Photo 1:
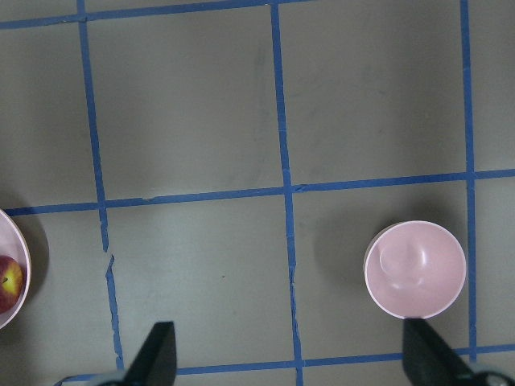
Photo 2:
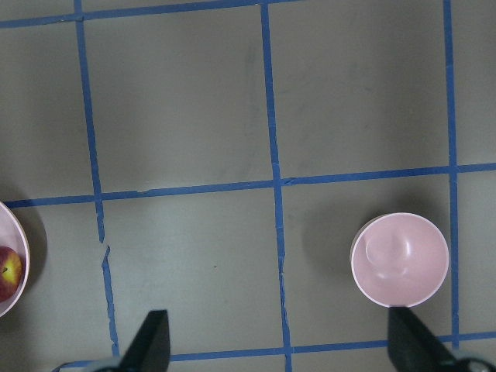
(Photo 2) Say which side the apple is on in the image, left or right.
left
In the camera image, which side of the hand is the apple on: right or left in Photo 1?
left
